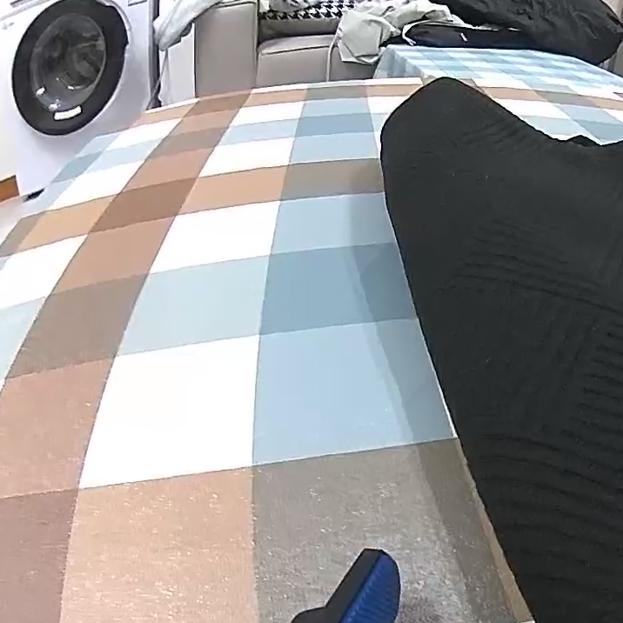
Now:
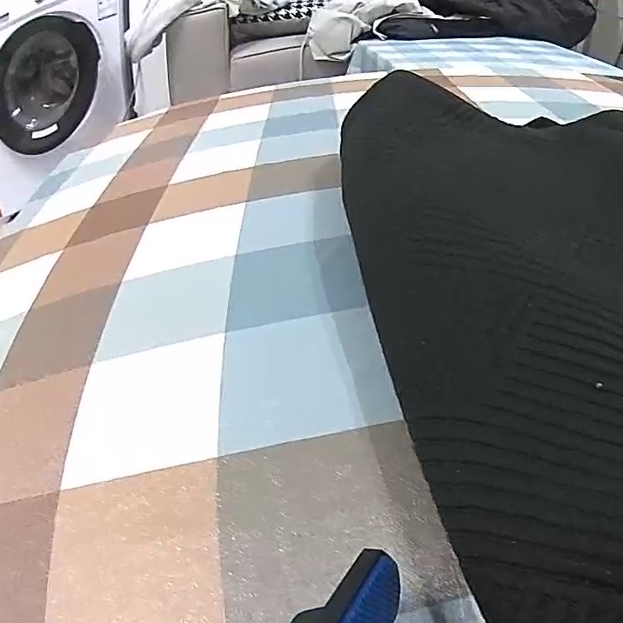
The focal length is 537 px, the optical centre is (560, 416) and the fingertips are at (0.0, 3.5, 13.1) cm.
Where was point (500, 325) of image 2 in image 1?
[562, 347]
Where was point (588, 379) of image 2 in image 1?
out of view
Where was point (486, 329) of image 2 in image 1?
[539, 352]
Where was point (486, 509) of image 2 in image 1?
[553, 532]
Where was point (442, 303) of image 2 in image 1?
[493, 322]
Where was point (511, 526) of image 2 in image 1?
[577, 551]
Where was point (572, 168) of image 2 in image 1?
[617, 189]
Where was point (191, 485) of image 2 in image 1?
[224, 494]
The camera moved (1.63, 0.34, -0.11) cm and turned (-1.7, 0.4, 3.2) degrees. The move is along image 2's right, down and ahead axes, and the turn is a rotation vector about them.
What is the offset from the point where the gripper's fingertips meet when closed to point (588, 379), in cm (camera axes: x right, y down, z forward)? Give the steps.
Same point in image 1: out of view, so can't triangulate
Depth by eye ≈ 19.1 cm
Right of the camera = (x - centre x) * depth / focal length = (588 - 560) * 19.1 / 537 = 1.0 cm
Down from the camera = (y - centre y) * depth / focal length = (379 - 416) * 19.1 / 537 = -1.3 cm
Offset = (right, down, depth) - fingertips = (1.0, -1.3, 19.1) - (0.0, 3.5, 13.1) = (1.0, -4.8, 6.0) cm
Is that point where the fingertips would close? no
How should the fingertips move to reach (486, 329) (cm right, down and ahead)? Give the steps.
Same point in image 1: (539, 352)
Lens distortion: small
Without the rotation = (539, 352) rotated by (1.7, -0.4, -3.2) degrees = (531, 337)
Parallax in x = 531 - 486 = 45 px
Pixels from centre = 531 - 560 = -29 px
Depth = (focal length * move right - pixels from centre * move ahead) / parallax = (537 * 1.63 - (-29) * (-0.11)) / 45 = (875.31 - 3.19) / 45 = 872.12 / 45 = 19.4 cm
Right of the camera = (x - centre x) * depth / focal length = (486 - 560) * 19.4 / 537 = -2.7 cm
Down from the camera = (y - centre y) * depth / focal length = (329 - 416) * 19.4 / 537 = -3.1 cm
Offset = (right, down, depth) - fingertips = (-2.7, -3.1, 19.4) - (0.0, 3.5, 13.1) = (-2.7, -6.6, 6.3) cm
Is that point where the fingertips would close? no
